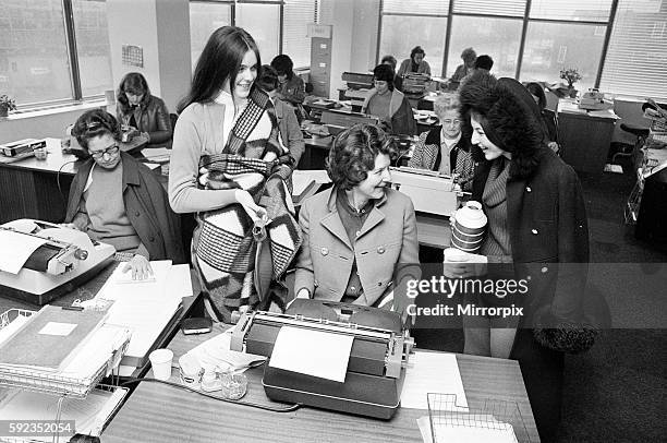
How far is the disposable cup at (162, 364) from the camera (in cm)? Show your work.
Endpoints: (161, 348), (161, 380)
Actual span ≈ 9.0 cm
Apparent span = 380 - 348 = 32 px
Focal length ≈ 550 px
Depth = focal length * actual span / apparent span = 550 * 9.0 / 32 = 154.7 cm
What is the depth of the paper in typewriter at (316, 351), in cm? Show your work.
Endpoints: (274, 343), (349, 359)
Actual span ≈ 19.2 cm
Apparent span = sqrt((349 - 274)^2 + (359 - 343)^2) = 77 px
Depth = focal length * actual span / apparent span = 550 * 19.2 / 77 = 137.1 cm
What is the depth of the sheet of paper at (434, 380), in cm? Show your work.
Endpoints: (400, 397), (466, 397)
Actual span ≈ 18.9 cm
Apparent span = 466 - 400 = 66 px
Depth = focal length * actual span / apparent span = 550 * 18.9 / 66 = 157.5 cm
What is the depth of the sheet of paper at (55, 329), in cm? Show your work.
Endpoints: (37, 333), (77, 324)
Actual span ≈ 10.5 cm
Apparent span = sqrt((77 - 37)^2 + (333 - 324)^2) = 41 px
Depth = focal length * actual span / apparent span = 550 * 10.5 / 41 = 140.9 cm
